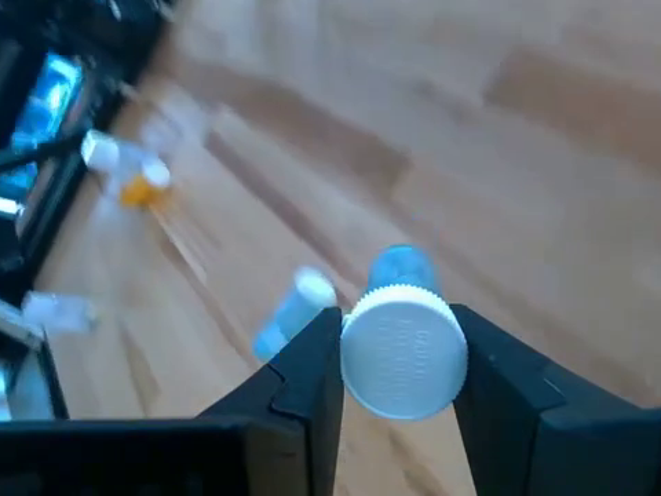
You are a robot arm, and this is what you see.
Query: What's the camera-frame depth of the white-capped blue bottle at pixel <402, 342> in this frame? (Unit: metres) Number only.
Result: 0.084
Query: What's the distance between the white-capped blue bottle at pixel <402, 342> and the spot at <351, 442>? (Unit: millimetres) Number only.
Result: 192
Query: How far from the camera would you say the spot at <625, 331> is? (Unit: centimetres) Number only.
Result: 18.0
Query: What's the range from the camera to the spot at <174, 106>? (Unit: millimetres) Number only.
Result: 488
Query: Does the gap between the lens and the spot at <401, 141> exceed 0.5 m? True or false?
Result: False.
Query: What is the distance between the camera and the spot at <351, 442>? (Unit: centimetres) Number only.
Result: 25.2
